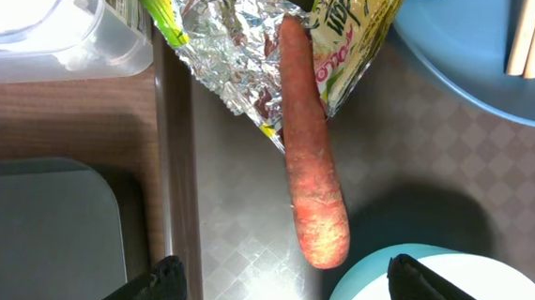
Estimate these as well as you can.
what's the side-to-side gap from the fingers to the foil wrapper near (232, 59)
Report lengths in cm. 2.7 centimetres to the left
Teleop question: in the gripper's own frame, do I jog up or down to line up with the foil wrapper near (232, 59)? up
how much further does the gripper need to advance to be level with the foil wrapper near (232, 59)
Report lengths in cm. 9.6 centimetres
